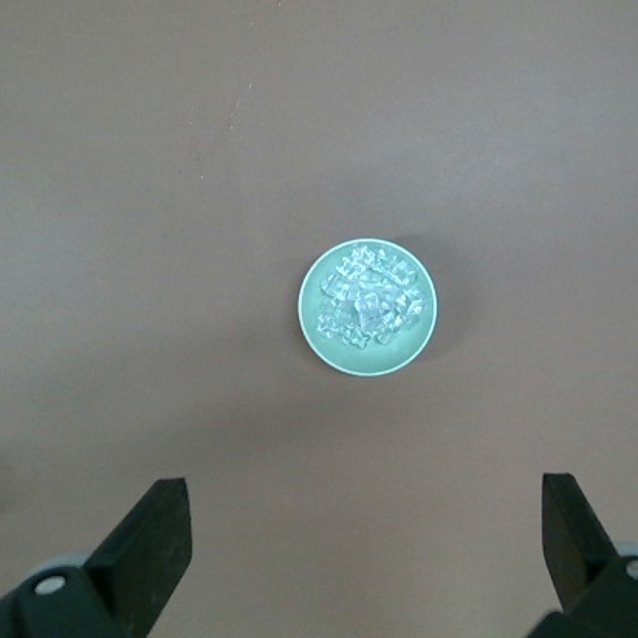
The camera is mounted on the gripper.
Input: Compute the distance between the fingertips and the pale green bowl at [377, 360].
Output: 441 millimeters
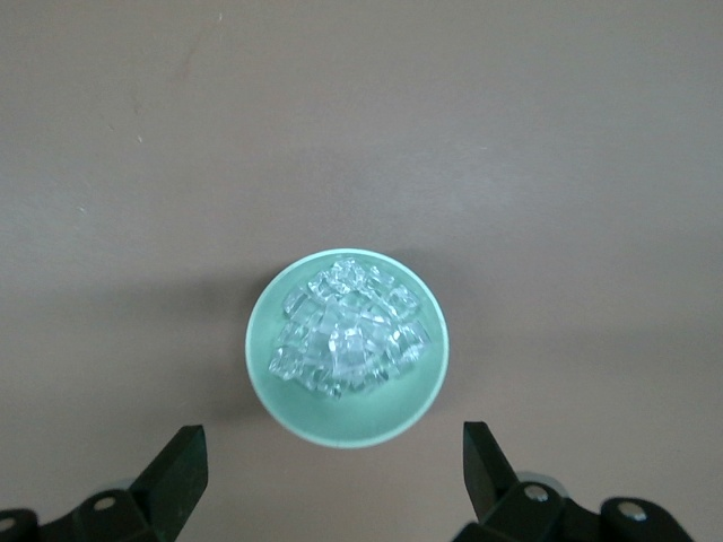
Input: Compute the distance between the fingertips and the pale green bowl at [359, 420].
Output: 151 millimeters
